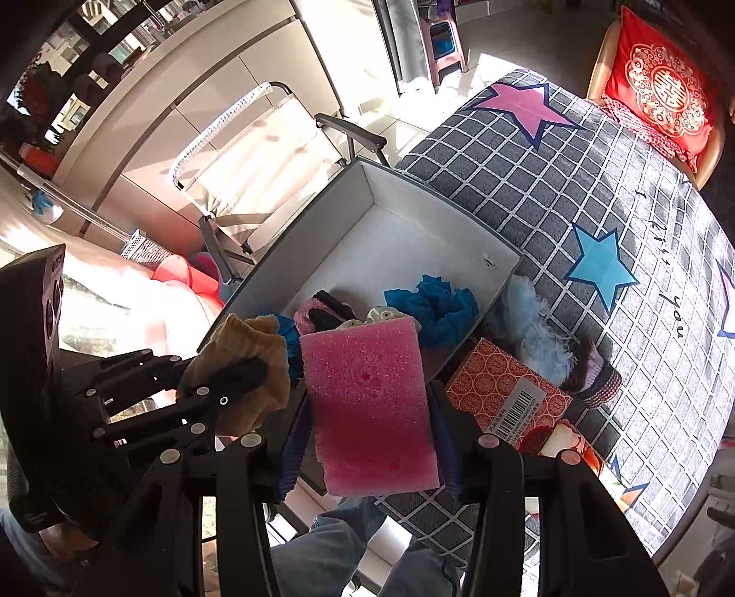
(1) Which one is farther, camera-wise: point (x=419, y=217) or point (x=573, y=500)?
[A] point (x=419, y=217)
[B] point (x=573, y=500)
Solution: [A] point (x=419, y=217)
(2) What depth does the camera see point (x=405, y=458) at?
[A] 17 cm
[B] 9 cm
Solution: [B] 9 cm
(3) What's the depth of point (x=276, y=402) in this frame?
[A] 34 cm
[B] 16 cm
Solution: [B] 16 cm
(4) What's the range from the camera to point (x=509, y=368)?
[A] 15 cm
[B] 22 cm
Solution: [A] 15 cm
